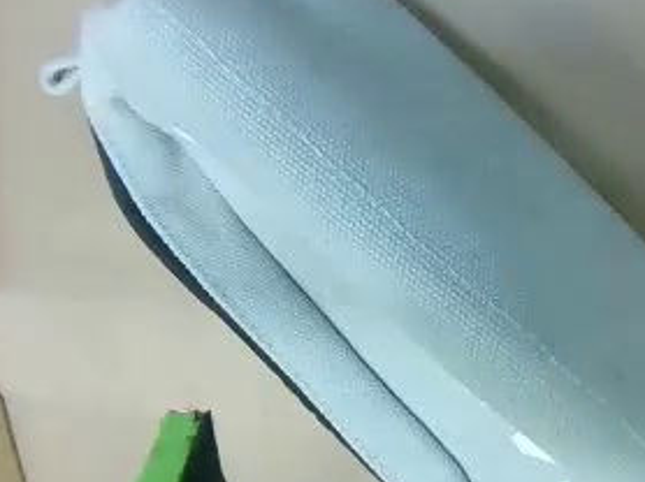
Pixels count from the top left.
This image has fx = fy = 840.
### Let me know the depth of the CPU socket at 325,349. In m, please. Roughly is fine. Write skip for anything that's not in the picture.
skip

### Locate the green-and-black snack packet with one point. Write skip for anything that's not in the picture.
skip

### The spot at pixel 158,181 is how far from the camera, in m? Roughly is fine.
around 0.22 m

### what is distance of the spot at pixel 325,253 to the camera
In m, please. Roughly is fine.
around 0.18 m

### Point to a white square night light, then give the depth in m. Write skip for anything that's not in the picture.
skip

